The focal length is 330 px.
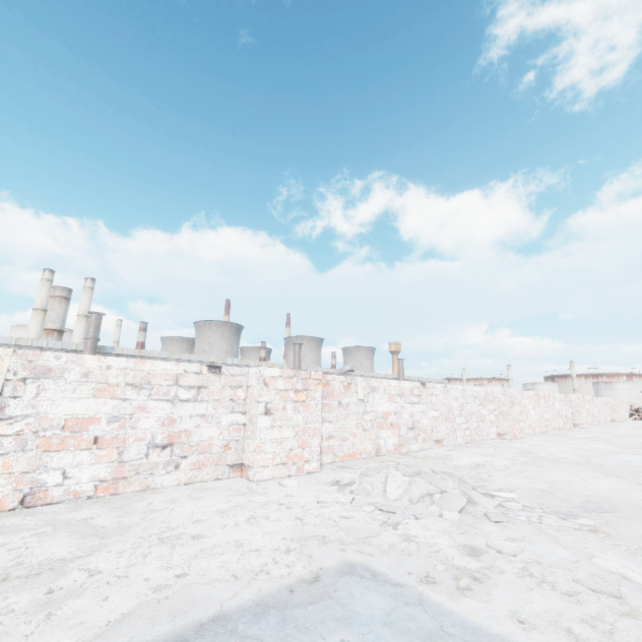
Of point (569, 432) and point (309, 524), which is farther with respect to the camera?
point (569, 432)

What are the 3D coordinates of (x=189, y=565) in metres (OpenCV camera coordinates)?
(-0.46, 0.86, 1.14)

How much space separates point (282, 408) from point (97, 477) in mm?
1199

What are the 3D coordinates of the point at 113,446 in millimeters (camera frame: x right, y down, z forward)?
(-1237, 756, 1933)

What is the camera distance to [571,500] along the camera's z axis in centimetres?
201

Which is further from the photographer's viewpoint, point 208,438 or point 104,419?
point 208,438

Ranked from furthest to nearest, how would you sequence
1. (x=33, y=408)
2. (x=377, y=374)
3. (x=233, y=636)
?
(x=377, y=374) > (x=33, y=408) > (x=233, y=636)

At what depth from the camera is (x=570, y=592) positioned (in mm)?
1026

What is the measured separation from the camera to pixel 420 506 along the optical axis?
1.79 metres

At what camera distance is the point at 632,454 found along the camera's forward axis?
154 inches

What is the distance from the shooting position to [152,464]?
2.05 meters

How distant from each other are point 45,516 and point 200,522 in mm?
760

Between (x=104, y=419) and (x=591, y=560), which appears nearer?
(x=591, y=560)

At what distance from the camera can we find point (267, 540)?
1.35 m

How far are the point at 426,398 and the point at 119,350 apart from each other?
19.4 metres

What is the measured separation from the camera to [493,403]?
533 centimetres

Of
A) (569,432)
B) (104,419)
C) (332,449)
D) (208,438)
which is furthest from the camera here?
(569,432)

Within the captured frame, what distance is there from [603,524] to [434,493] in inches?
31.4

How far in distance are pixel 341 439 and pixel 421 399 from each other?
4.63 feet

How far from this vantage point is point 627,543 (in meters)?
1.39

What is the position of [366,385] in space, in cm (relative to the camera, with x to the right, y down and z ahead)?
(48, 70, 344)

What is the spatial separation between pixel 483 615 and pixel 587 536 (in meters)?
0.94

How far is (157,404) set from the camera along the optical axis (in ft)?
6.97
